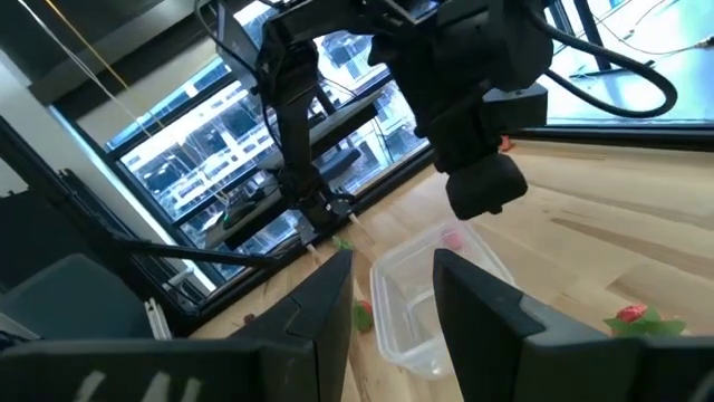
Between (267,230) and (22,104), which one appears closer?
(267,230)

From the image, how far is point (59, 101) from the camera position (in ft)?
10.08

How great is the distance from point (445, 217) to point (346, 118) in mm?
881

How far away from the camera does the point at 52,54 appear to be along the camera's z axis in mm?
2958

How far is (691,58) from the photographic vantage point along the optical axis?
2.20 m

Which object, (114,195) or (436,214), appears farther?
(114,195)

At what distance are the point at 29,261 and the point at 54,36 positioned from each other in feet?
6.01

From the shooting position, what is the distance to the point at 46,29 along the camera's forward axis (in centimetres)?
290.2

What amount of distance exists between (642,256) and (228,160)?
355.7 cm

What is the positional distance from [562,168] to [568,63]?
135.90 inches

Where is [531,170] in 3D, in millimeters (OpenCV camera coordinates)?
(243, -46, 523)

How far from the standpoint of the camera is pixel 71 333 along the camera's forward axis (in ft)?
4.97

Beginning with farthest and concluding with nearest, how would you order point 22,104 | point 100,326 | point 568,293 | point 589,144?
point 22,104
point 100,326
point 589,144
point 568,293

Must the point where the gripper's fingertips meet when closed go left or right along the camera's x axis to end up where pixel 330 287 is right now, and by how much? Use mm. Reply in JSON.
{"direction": "left", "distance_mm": 18}

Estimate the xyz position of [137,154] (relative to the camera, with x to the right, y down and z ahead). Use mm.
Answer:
(-2084, -436, 3321)

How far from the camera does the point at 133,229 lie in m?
3.30

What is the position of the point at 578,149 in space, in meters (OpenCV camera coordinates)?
(0.297, -0.073, 0.497)

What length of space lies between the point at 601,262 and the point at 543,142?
30.3 centimetres

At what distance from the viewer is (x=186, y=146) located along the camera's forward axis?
133.58 inches

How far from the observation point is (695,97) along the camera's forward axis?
1.82 meters

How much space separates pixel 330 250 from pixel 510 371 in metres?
0.65

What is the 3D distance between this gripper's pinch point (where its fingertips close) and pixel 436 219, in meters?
0.47

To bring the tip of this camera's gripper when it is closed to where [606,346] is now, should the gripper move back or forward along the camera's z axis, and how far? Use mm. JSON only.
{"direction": "back", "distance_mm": 69}

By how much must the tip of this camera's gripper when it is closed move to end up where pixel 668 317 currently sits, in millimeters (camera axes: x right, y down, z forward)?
(202, 62, 140)

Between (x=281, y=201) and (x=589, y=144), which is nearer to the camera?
(x=589, y=144)

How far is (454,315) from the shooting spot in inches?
3.41

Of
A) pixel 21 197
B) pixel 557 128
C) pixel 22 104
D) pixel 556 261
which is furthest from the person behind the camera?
pixel 22 104
